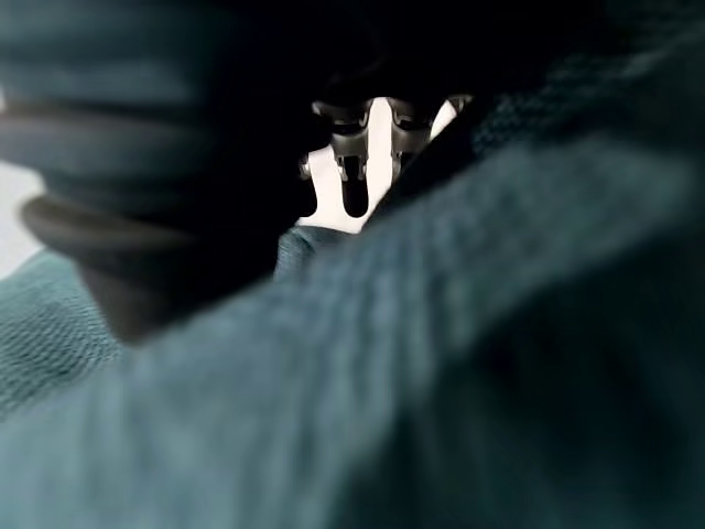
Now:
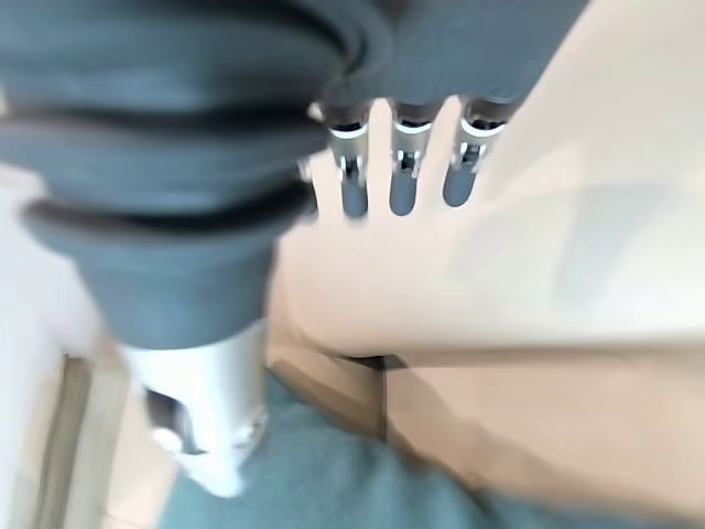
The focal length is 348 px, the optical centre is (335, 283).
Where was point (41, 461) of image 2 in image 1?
out of view
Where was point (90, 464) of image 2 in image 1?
out of view
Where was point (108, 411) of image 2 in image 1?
out of view
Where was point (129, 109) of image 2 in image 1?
on the gripper
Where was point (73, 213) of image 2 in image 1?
on the gripper
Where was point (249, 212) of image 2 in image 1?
on the gripper
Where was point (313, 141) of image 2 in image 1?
on the gripper
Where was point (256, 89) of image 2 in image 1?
on the gripper
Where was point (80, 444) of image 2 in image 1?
out of view
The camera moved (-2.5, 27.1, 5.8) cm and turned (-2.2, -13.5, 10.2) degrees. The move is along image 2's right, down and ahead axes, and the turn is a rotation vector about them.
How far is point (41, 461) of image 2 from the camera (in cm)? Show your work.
Match in image 1: out of view, so can't triangulate
Estimated depth ≈ 39.5 cm
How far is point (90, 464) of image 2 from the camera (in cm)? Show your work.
Match in image 1: out of view, so can't triangulate
Estimated depth ≈ 41.9 cm
